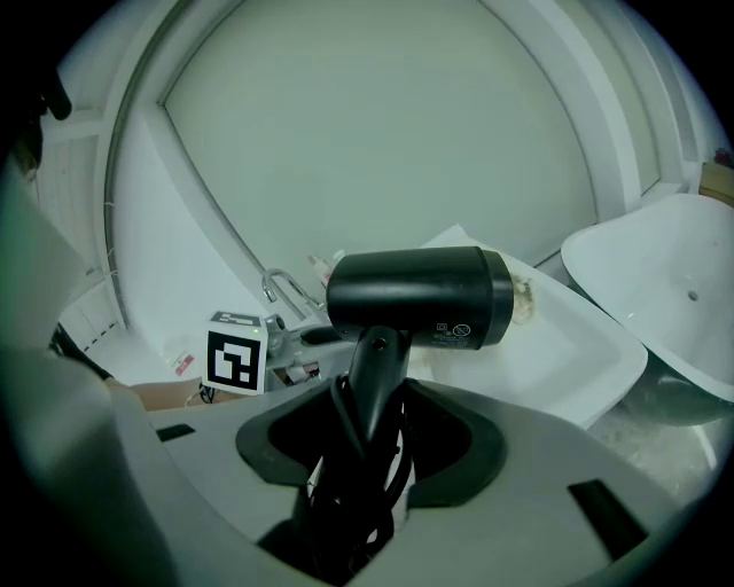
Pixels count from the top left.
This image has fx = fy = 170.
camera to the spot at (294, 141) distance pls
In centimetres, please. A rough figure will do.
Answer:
Depth: 49 centimetres.
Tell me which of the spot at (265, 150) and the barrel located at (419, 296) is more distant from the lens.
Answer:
That would be the spot at (265, 150).
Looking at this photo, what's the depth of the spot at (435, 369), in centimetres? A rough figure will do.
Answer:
I'd say 23 centimetres.
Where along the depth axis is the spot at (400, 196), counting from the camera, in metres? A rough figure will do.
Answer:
Somewhere near 0.56 metres.
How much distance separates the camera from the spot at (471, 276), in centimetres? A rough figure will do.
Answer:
Looks like 10 centimetres.
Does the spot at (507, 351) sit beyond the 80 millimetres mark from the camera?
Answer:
Yes
